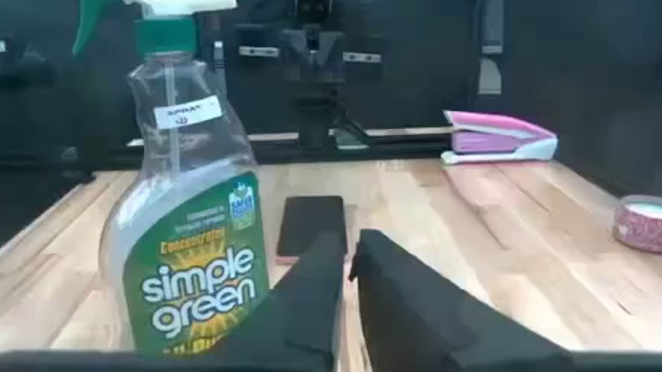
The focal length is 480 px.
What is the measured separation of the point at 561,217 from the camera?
0.57 metres

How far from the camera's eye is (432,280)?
0.08 metres

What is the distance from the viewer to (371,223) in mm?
560

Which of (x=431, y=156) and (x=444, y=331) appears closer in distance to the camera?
(x=444, y=331)

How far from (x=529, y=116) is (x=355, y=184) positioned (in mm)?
393

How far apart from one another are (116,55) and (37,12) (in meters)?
0.14

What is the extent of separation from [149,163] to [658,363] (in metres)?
0.22

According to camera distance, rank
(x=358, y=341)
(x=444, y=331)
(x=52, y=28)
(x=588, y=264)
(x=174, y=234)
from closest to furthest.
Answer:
(x=444, y=331), (x=174, y=234), (x=358, y=341), (x=588, y=264), (x=52, y=28)

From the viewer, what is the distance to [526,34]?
830 mm

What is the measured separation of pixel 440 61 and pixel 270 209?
440 mm

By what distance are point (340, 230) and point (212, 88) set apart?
0.32 metres

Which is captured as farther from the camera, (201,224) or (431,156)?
(431,156)

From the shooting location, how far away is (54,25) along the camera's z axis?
720mm

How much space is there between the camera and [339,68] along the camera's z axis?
1.902ft

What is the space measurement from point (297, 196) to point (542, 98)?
1.646 feet

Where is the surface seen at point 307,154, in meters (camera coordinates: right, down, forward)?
(-0.037, -0.050, 0.759)

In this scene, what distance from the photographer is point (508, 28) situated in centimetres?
83.7

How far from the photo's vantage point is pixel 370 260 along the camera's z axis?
0.298ft

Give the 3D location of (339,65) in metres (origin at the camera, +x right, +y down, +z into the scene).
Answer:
(0.009, -0.145, 0.578)

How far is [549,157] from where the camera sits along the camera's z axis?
0.75 m

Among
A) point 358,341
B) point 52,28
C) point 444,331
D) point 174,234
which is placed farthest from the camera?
point 52,28

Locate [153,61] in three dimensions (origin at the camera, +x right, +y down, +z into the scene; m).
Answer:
(-0.082, -0.058, 0.216)

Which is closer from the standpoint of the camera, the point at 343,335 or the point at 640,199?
the point at 343,335
